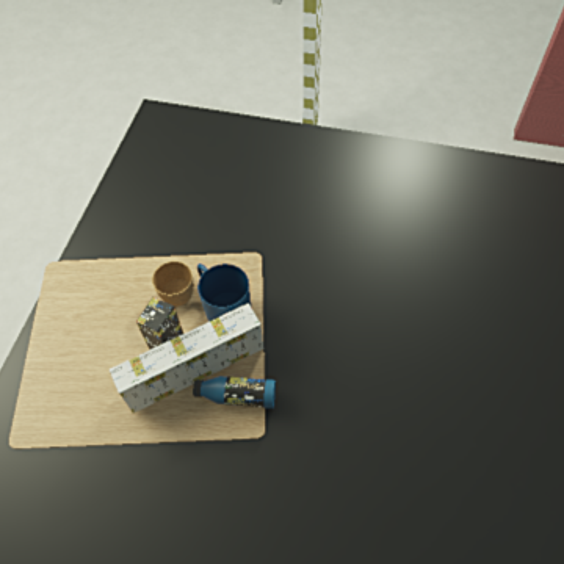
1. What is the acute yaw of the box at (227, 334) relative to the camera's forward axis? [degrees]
64
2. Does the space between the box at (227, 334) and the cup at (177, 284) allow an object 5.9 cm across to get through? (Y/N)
Y
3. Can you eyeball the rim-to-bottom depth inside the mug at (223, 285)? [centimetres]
9.5
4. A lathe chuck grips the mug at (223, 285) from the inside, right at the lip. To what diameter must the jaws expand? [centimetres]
9.1
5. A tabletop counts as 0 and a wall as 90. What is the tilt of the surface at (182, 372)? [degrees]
89
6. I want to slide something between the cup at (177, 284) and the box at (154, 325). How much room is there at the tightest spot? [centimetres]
4.8
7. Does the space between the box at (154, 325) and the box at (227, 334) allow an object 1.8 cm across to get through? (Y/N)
N
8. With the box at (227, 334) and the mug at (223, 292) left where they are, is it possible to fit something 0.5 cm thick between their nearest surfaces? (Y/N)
Y
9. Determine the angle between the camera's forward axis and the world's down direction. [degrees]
32
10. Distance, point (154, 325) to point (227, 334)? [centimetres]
12.4
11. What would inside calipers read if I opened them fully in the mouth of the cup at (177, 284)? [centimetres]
7.4
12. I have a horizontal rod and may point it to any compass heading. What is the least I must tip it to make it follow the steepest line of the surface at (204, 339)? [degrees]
1
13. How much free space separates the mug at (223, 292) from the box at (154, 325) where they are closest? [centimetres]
5.1
